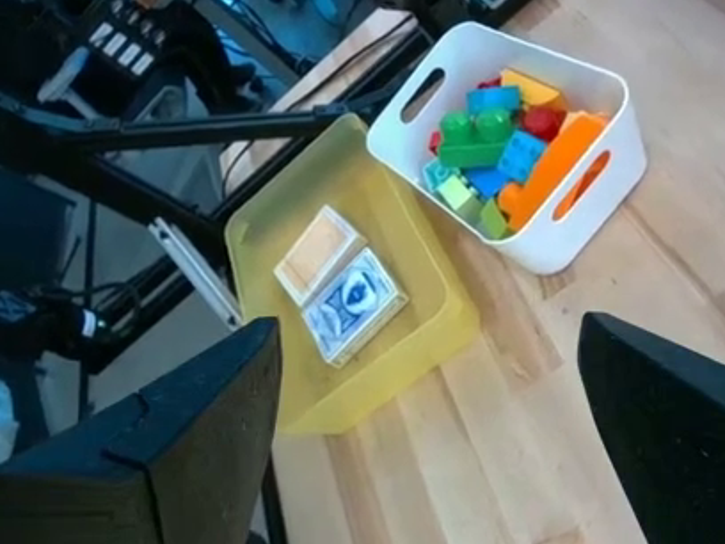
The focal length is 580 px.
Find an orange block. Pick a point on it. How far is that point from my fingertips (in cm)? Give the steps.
Where the fingertips would meet: at (444, 346), depth ~ 10.9 cm
Orange block: at (587, 127), depth ~ 37.1 cm
Ahead = object depth - fingertip depth = 37.1 - 10.9 = 26.2 cm
Right of the fingertips ~ 11.7 cm
Down from the fingertips ~ -9.6 cm
Distance = sqrt(ahead**2 + right**2 + down**2) = sqrt(26.2**2 + 11.7**2 + (-9.6)**2) = 30.3 cm
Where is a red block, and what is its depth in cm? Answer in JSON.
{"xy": [542, 120], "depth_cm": 44.9}
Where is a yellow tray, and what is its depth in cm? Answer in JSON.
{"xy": [262, 242], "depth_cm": 61.9}
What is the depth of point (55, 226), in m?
3.253
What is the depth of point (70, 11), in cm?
161.2
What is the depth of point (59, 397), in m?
2.646
